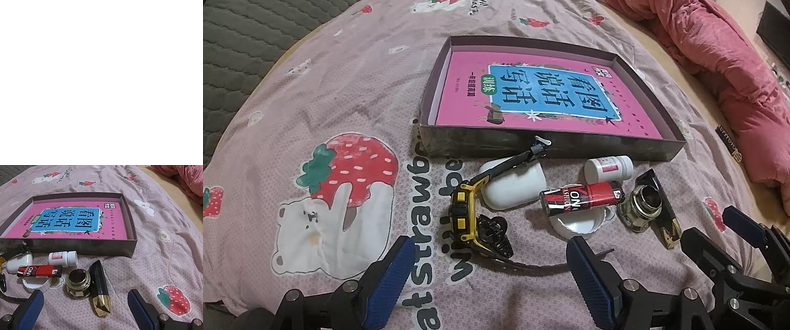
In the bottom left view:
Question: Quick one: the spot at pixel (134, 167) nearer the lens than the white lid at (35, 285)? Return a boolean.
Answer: false

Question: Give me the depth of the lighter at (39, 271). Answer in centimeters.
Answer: The depth is 18 cm.

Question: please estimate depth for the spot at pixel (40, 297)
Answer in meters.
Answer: That's 0.10 m.

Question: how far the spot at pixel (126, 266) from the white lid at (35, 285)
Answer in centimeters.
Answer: Roughly 15 cm.

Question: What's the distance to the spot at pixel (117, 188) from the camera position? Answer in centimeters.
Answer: About 47 cm from the camera.

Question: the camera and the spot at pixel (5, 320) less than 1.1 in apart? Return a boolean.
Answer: false

